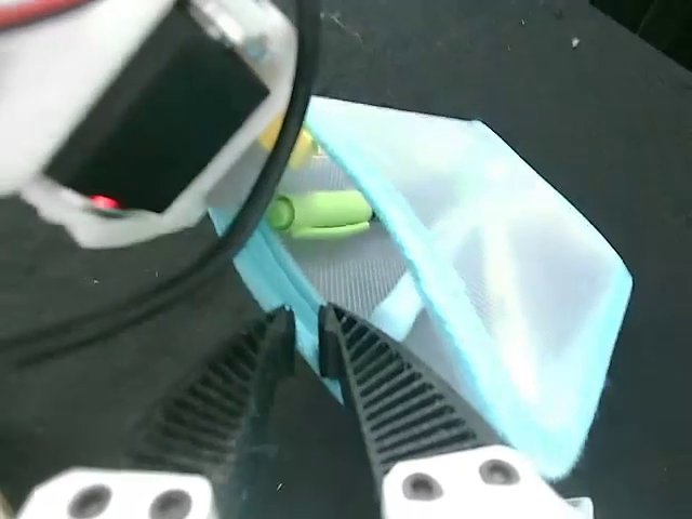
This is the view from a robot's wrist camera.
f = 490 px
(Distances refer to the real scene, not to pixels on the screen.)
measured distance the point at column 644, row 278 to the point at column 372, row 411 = 238 mm.
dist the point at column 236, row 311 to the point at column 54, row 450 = 91 mm.
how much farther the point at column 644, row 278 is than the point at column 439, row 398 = 173 mm.
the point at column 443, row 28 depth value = 355 mm.
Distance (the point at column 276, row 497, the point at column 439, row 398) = 132 mm.
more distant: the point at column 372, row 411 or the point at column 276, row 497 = The point at column 276, row 497.
